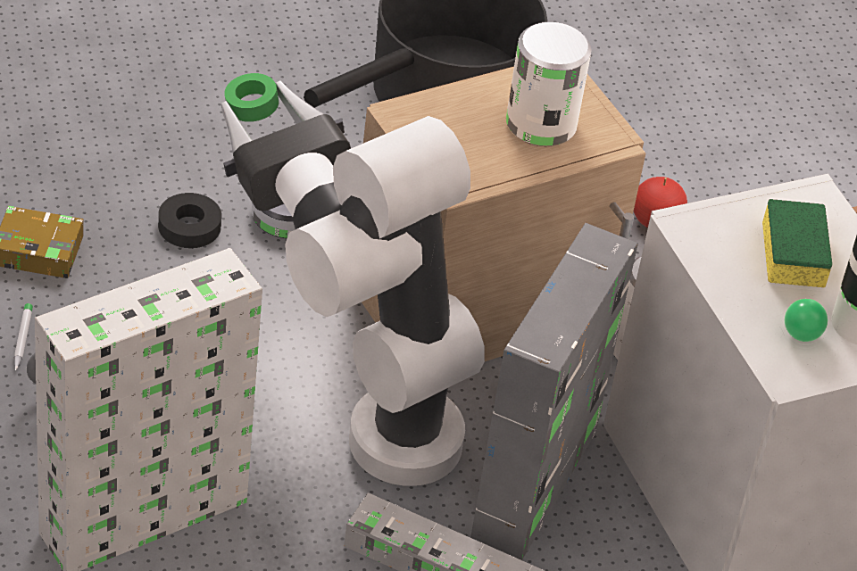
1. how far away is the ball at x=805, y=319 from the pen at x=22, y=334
Roughly 2.8 feet in a straight line.
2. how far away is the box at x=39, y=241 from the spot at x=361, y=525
Roughly 1.7 feet in a straight line.
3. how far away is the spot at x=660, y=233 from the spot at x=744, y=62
Roughly 2.4 feet in a straight line.
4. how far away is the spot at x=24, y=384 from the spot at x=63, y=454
Roughly 1.0 feet in a straight line.
